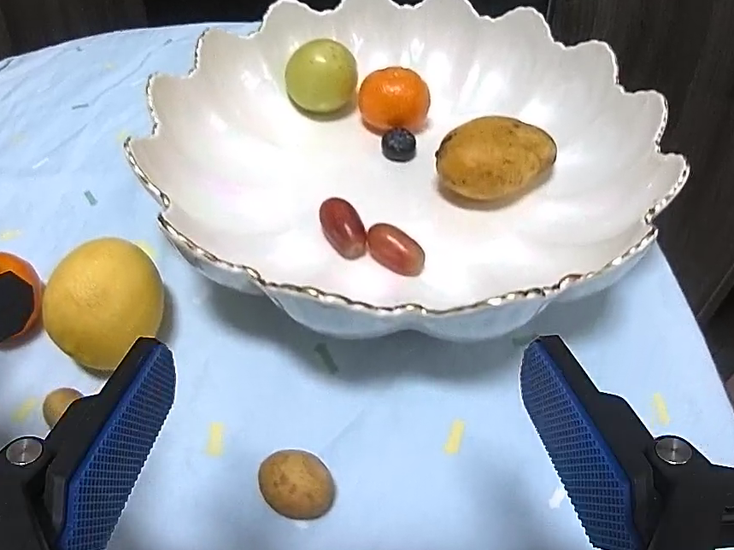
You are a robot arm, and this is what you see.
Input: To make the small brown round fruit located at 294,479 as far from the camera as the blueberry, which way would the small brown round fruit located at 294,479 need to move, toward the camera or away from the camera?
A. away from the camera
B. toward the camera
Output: A.
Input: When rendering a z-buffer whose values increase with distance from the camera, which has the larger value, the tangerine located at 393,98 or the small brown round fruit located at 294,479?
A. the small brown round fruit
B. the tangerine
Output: B.
